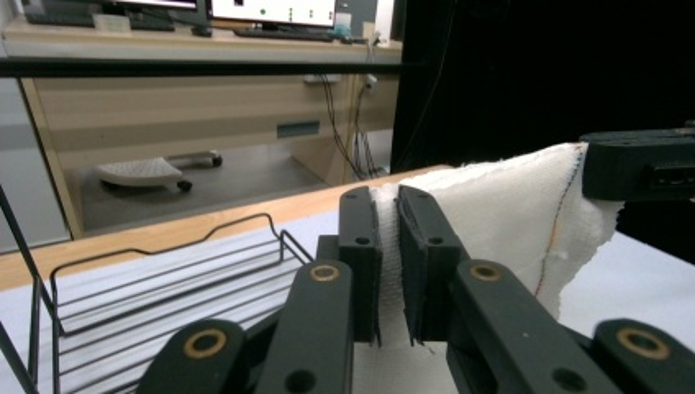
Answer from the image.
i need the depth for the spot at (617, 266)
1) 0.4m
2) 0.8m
1)
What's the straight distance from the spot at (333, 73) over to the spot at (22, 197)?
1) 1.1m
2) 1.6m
1)
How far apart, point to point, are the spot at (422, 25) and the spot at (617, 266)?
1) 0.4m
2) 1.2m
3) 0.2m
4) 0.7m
2)
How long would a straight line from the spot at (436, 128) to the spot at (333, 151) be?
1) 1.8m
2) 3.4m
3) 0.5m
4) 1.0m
3)
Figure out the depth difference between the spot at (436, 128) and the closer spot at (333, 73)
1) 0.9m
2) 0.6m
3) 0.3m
3)
